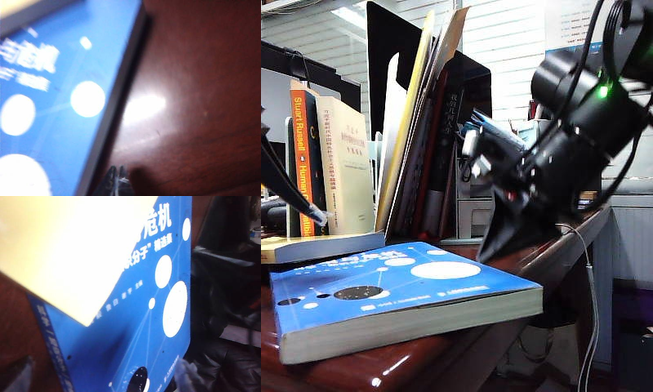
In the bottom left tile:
How far are the gripper fingertips from the blue book at (155,326) (cm)? Digits only. Answer: 8.2
